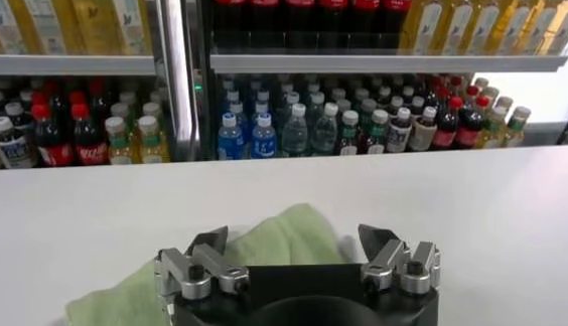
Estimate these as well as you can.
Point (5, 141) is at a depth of 70.7 cm.
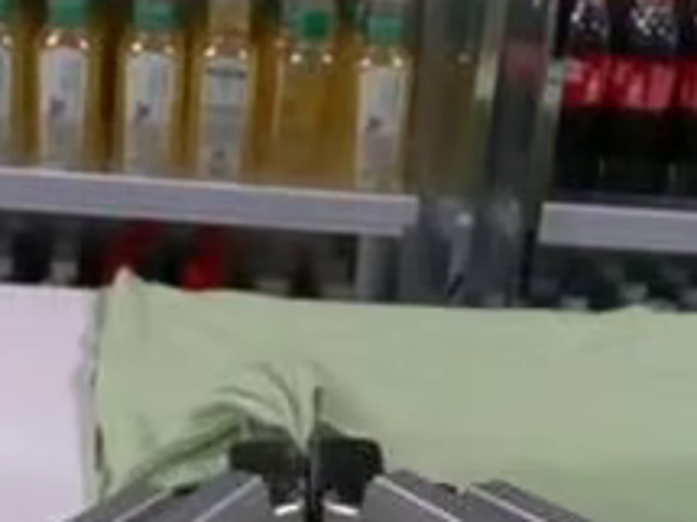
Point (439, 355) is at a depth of 48.9 cm.
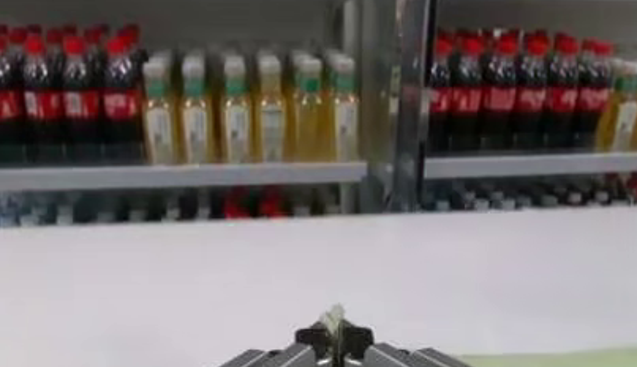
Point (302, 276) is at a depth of 44.8 cm.
